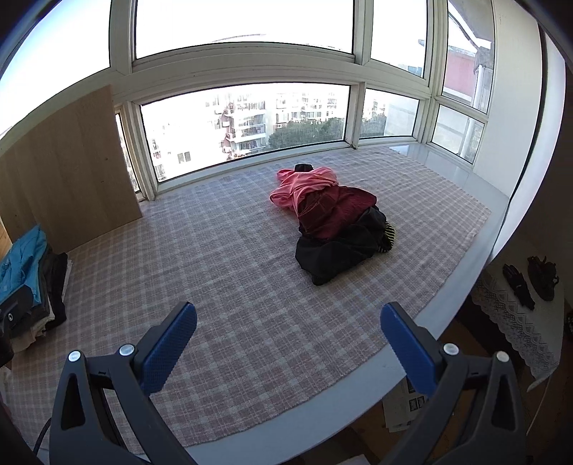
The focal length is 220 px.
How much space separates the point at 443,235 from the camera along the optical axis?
0.504 meters

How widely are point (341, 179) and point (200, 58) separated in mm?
588

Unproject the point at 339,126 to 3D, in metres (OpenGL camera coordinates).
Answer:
(0.239, 0.516, -0.901)

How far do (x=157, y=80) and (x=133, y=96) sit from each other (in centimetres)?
7.7

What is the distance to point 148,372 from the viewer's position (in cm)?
5.8

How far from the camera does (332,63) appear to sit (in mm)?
607

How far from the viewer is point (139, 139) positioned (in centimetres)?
48.9

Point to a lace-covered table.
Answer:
(519, 315)

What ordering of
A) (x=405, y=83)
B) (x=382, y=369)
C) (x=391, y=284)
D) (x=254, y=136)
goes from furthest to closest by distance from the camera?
(x=405, y=83), (x=254, y=136), (x=391, y=284), (x=382, y=369)

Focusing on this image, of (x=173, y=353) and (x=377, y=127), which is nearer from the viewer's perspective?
(x=173, y=353)

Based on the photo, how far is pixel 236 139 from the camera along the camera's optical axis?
2.322ft

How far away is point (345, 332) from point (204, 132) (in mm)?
692

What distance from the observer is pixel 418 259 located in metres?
0.441

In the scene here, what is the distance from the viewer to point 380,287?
0.390 meters

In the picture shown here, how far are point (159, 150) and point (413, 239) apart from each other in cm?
78.9

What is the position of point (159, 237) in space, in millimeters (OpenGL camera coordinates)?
(-316, 2, -481)

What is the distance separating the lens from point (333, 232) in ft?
1.431

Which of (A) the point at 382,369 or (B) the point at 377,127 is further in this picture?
(B) the point at 377,127
